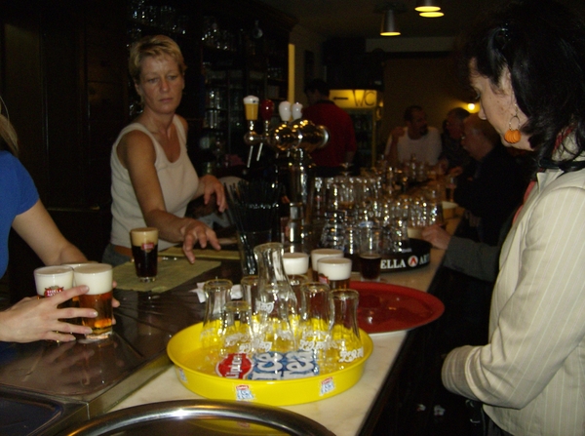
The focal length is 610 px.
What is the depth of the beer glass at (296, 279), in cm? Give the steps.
Edges: (298, 252), (298, 306)
Real size ≈ 12.2 cm
Apparent size = 306 - 252 = 54 px
Depth = focal length · real size / apparent size = 610 · 12.2 / 54 = 137.8 cm
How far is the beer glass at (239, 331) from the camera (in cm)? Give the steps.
Edges: (237, 300), (237, 353)
Real size ≈ 9.7 cm
Apparent size = 353 - 300 = 53 px
Depth = focal length · real size / apparent size = 610 · 9.7 / 53 = 111.6 cm
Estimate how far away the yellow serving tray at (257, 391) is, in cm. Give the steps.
Edges: (166, 347), (369, 356)
Real size ≈ 35.6 cm
Apparent size = √((369 - 166)² + (356 - 347)²) = 203 px
Depth = focal length · real size / apparent size = 610 · 35.6 / 203 = 107.0 cm
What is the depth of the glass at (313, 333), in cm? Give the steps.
Edges: (318, 282), (319, 373)
Real size ≈ 16.5 cm
Apparent size = √((319 - 318)² + (373 - 282)²) = 91 px
Depth = focal length · real size / apparent size = 610 · 16.5 / 91 = 110.6 cm
